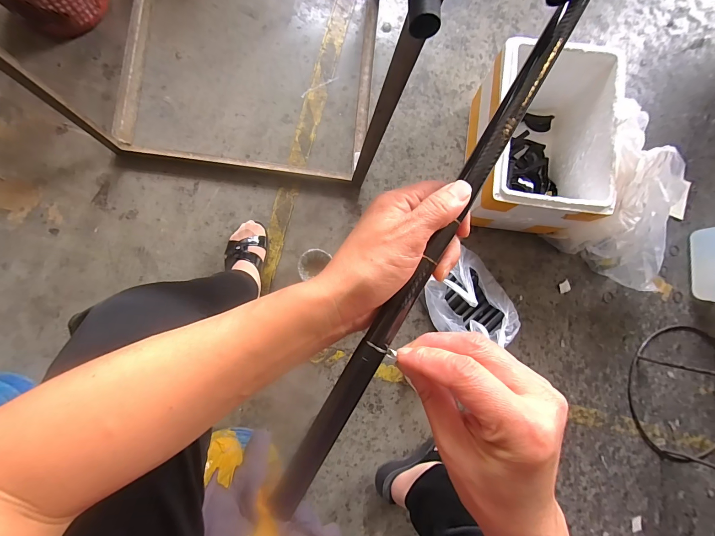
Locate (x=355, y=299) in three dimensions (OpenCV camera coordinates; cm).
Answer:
(-0.1, 1.9, 19.2)

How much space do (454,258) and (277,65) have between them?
2.558ft

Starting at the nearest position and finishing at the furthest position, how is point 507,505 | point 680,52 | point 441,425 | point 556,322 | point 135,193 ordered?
point 507,505, point 441,425, point 135,193, point 556,322, point 680,52

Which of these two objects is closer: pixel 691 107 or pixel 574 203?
pixel 574 203

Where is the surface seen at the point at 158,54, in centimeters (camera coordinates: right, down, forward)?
(-45.6, -49.0, 72.4)

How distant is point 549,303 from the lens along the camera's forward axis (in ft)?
2.58

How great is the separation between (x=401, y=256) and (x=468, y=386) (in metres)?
0.08

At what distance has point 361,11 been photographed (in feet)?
2.67

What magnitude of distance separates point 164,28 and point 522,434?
100.9 cm

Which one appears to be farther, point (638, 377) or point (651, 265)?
point (638, 377)

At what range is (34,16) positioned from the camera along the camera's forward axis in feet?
2.06

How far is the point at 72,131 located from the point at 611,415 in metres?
1.43

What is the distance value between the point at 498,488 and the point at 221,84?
0.88 meters

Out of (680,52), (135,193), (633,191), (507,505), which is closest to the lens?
(507,505)

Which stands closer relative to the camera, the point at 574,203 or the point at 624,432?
the point at 574,203

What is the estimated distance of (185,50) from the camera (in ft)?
2.41

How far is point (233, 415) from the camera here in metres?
0.67

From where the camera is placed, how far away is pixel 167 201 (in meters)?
0.70

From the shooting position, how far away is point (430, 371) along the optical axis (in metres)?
0.17

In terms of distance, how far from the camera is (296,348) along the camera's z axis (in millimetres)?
202

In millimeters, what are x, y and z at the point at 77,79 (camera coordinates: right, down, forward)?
(-610, -411, 687)

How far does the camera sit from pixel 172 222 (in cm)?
69.4

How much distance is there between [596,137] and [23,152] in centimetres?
117.7
